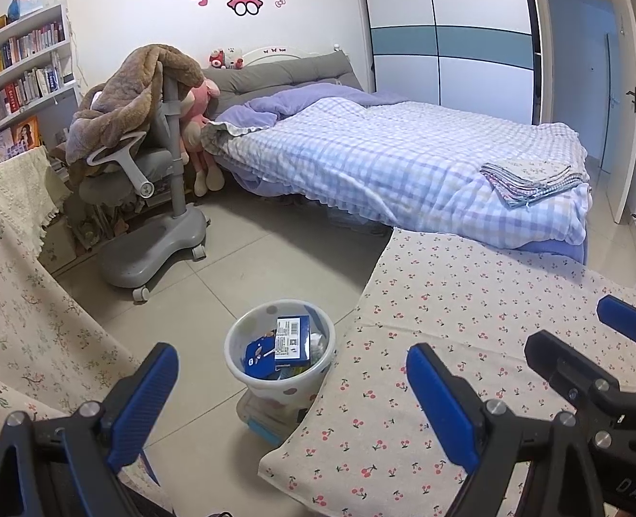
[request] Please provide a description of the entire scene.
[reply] A bed with a checked quilt stands against the wall of a tiled bedroom, with a white wardrobe bearing a teal band behind it and an open doorway to the right. On the left are a bookshelf and a grey wheeled chair with a brown fluffy item draped over it. In the foreground, black gripper parts with blue pads appear near patterned cloths and a white bin containing blue packaging.
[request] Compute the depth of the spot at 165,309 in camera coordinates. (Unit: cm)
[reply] 97.2
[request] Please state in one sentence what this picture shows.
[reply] The picture shows a bedroom with a bed, a wheeled chair, a bookshelf and a small bin, viewed past the dark blue-padded jaws of robotic grippers.
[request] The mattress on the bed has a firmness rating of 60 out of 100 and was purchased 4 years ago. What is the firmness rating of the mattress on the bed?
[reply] The firmness rating of the mattress is 60 out of 100.
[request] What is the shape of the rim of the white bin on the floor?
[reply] The rim of the bin is round.
